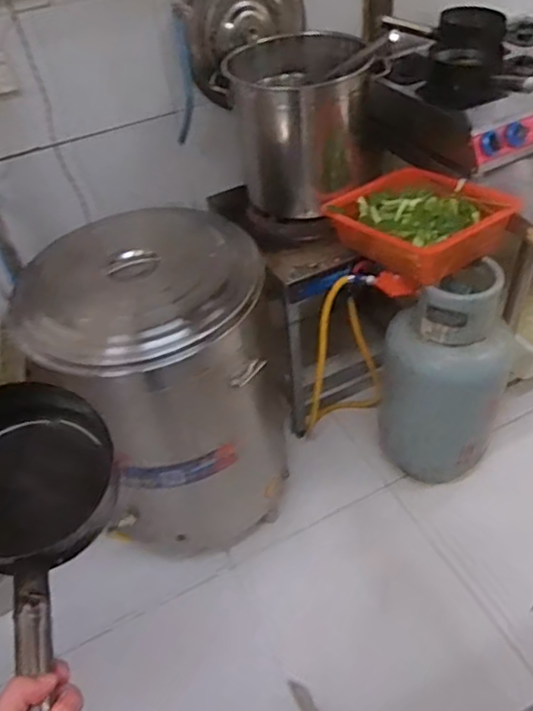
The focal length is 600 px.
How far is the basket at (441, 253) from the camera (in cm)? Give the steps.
Edges: (322, 209), (520, 209)
True size ≈ 48.0 cm
Size in pixels = 520 − 322 = 198 px
Distance from the camera = focal length × true size / size in pixels = 600 × 48.0 / 198 = 145.5 cm
